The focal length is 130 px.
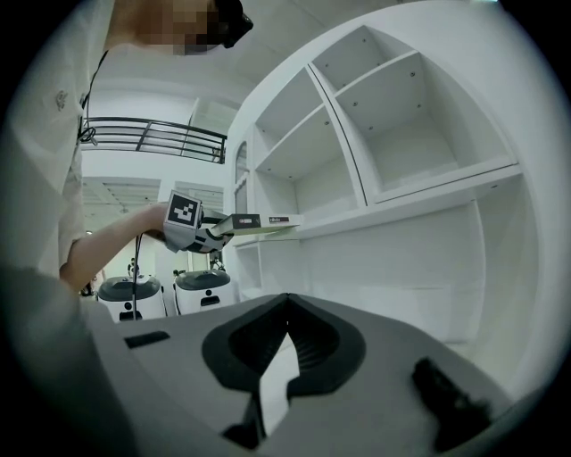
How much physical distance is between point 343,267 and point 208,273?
1152 mm

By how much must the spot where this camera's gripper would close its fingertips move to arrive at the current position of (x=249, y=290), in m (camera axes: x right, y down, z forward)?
(-0.202, 0.289, 0.580)

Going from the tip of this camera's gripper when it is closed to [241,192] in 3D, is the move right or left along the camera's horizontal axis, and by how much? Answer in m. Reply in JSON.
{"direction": "left", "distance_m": 0.239}

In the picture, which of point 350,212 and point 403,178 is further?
point 403,178

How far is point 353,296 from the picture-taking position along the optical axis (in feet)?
1.536

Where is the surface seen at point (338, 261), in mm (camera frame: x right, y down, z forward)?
(211, 140, 530)

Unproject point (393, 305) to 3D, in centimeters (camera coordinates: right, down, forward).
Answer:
(36.2, 26.4, 35.1)

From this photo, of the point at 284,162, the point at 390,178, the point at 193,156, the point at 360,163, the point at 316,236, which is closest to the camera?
the point at 360,163

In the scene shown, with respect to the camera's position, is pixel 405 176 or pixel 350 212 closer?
pixel 350 212

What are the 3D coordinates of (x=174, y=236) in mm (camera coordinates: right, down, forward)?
(-175, 14, 173)

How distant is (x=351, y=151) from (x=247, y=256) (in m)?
0.712

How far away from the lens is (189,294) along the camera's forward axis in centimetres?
91.9

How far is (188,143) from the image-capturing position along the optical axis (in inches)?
83.27

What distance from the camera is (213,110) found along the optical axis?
289.9 cm

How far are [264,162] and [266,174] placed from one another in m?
0.086

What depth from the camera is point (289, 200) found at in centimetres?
68.3

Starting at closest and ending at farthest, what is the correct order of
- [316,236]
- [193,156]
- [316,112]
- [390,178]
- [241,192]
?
1. [316,112]
2. [390,178]
3. [316,236]
4. [241,192]
5. [193,156]

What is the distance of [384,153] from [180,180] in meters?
2.541

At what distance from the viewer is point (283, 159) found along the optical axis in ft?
1.734

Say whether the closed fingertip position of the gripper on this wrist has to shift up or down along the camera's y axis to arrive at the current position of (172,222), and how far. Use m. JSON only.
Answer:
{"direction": "up", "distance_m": 0.061}

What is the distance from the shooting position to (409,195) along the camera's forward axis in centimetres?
16.9

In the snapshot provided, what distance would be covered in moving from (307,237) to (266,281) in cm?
27.6

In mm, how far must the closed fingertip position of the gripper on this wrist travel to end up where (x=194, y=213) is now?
189

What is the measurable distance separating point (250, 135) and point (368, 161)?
2.090 ft

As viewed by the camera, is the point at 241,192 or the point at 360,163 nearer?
the point at 360,163

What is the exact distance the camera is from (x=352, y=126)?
28.1 cm

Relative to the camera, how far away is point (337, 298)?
1.709 ft
